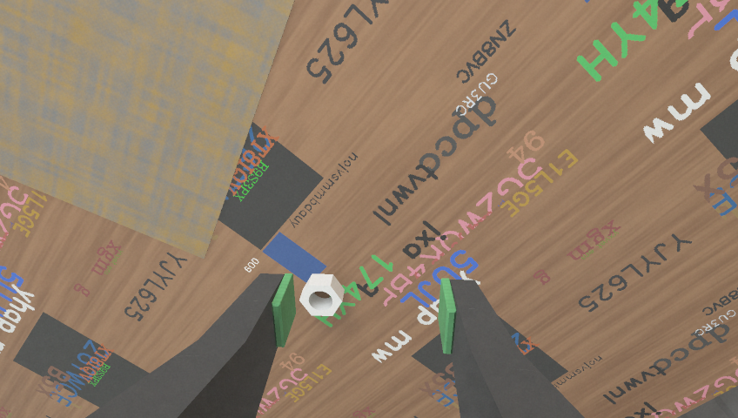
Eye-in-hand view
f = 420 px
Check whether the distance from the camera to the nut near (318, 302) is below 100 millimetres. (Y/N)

N.

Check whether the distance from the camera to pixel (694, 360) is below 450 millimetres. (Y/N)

Y.

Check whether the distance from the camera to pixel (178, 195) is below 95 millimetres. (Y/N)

N.

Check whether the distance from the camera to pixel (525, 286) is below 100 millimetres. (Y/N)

N.

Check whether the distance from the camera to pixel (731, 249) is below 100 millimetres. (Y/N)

N.

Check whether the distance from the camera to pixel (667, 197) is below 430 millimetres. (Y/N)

Y.

